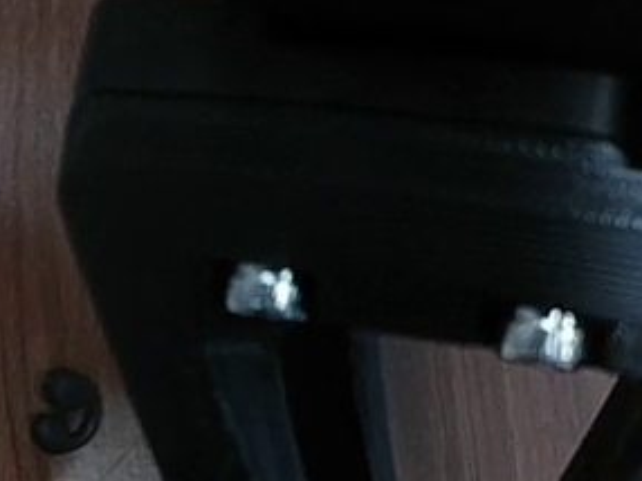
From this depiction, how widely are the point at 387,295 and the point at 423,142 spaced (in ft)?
0.036

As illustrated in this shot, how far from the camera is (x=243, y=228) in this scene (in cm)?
5.4

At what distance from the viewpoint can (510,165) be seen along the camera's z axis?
0.047 meters

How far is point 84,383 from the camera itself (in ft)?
0.757

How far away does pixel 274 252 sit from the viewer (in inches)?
2.14

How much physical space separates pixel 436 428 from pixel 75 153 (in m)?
0.266

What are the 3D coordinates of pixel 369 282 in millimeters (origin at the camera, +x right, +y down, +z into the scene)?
(3, 3, 52)

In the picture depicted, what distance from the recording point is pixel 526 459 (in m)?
0.323

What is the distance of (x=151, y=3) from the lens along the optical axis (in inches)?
2.19

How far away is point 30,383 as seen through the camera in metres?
0.225

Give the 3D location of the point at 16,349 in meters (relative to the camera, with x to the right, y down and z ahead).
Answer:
(-0.096, 0.032, 0.226)

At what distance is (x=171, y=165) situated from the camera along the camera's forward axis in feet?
0.180

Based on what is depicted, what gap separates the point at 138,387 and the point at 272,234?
19 millimetres

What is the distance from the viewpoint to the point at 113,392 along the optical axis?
0.238 metres

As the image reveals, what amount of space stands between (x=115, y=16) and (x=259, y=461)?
0.125ft

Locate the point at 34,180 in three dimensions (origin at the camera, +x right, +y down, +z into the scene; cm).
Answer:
(-9.5, -2.2, 24.2)

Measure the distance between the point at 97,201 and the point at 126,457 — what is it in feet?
0.647

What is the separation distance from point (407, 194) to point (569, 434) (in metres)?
0.325
